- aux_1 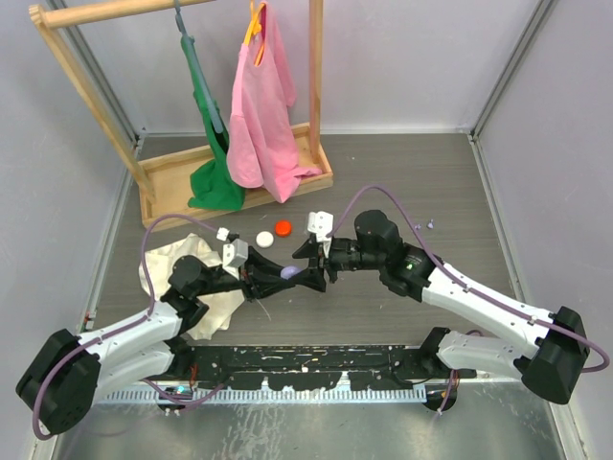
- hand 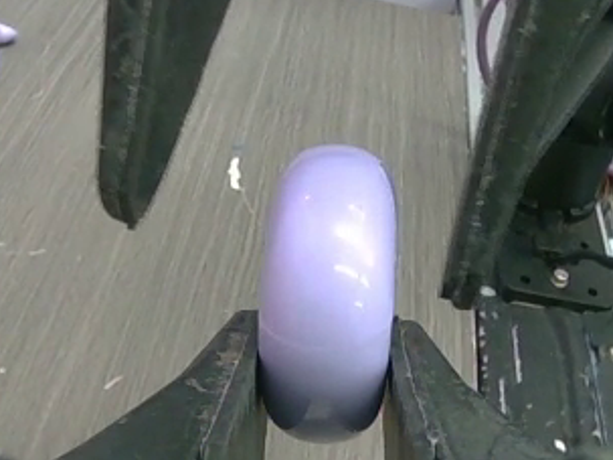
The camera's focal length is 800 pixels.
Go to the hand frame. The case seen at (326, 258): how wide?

approx. 2.0 centimetres

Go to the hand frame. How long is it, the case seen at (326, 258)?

approx. 4.6 centimetres

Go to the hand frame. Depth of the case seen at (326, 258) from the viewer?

approx. 11.6 centimetres

